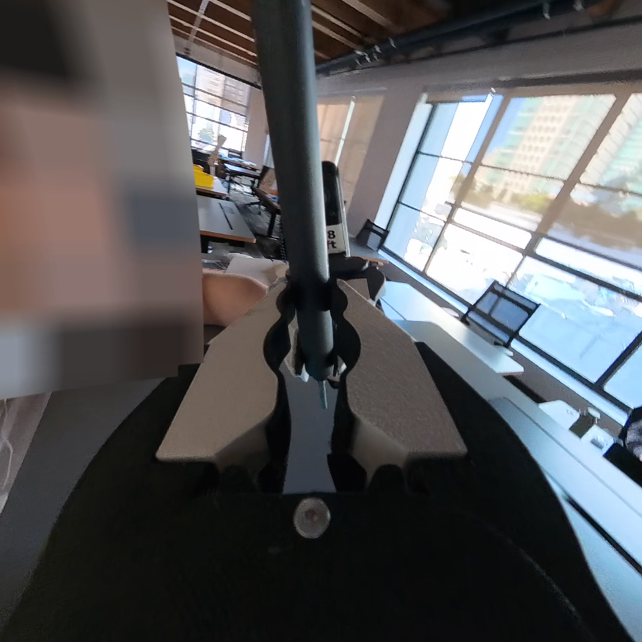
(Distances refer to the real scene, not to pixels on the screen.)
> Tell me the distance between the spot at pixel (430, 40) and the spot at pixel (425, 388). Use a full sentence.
From the spot at pixel (430, 40) to the spot at pixel (425, 388) it is 472.7cm.
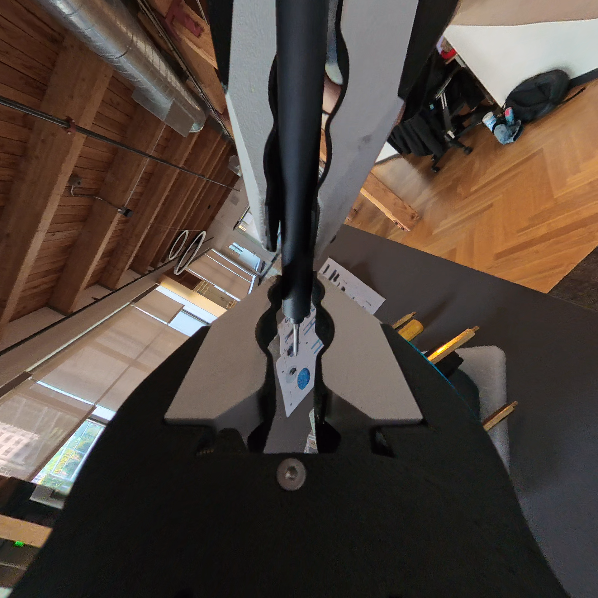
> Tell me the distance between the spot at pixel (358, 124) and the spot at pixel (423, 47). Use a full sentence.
From the spot at pixel (358, 124) to the spot at pixel (423, 47) it is 2.9cm.
